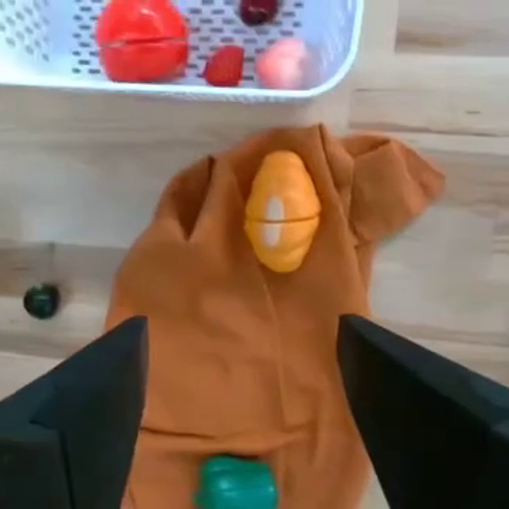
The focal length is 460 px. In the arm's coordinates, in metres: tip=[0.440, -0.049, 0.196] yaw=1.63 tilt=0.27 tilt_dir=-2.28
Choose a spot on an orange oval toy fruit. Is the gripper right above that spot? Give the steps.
Orange oval toy fruit: pixel (282, 209)
Where the gripper would land: (280, 240)
Error right in the picture ≈ 0.000 m
Error up in the picture ≈ 0.018 m
Picture right, in the arm's axes = (cos(yaw), sin(yaw)) = (cos(1.63), sin(1.63)) = (-0.059, 0.998)
Picture up, in the arm's axes = (-sin(yaw), cos(yaw)) = (-0.998, -0.059)
Move = error right * picture right + error up * picture up = 0.000 * (-0.059, 0.998) + 0.018 * (-0.998, -0.059) = (-0.018, -0.001) m
Goal = tip + move = (0.440, -0.049) + (-0.018, -0.001) = (0.422, -0.050) m
Length of the move = sqrt((-0.018)^2 + (-0.001)^2) = 0.018 m
Lined up (within 0.02 m)? 0.018 < 0.02, so yes
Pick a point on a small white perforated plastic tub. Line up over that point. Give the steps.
Small white perforated plastic tub: pixel (62, 43)
Where the gripper would land: (280, 240)
Error right in the picture ≈ -0.145 m
Error up in the picture ≈ 0.123 m
Picture right, in the arm's axes = (cos(yaw), sin(yaw)) = (cos(1.63), sin(1.63)) = (-0.059, 0.998)
Picture up, in the arm's axes = (-sin(yaw), cos(yaw)) = (-0.998, -0.059)
Move = error right * picture right + error up * picture up = -0.145 * (-0.059, 0.998) + 0.123 * (-0.998, -0.059) = (-0.114, -0.152) m
Goal = tip + move = (0.440, -0.049) + (-0.114, -0.152) = (0.326, -0.201) m
Length of the move = sqrt((-0.114)^2 + (-0.152)^2) = 0.190 m
Lined up already (within 0.02 m)? 0.190 >= 0.02, so no
